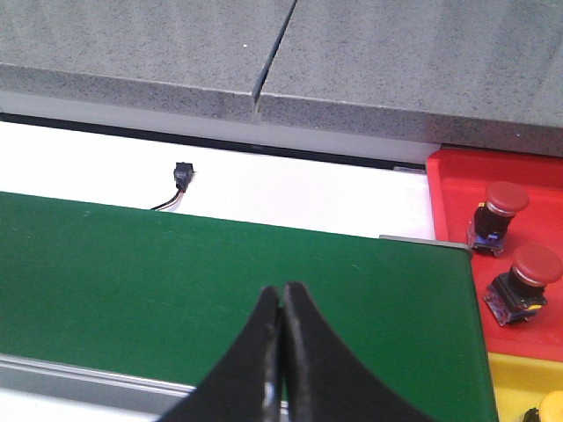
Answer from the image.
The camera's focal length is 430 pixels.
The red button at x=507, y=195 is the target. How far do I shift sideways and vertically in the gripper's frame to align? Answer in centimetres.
20.7 right / 6.7 down

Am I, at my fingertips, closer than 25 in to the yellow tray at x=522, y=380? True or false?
True

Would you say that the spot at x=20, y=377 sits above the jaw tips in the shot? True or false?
False

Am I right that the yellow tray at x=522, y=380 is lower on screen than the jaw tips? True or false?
True

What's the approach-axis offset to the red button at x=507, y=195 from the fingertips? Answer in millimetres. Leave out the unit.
286

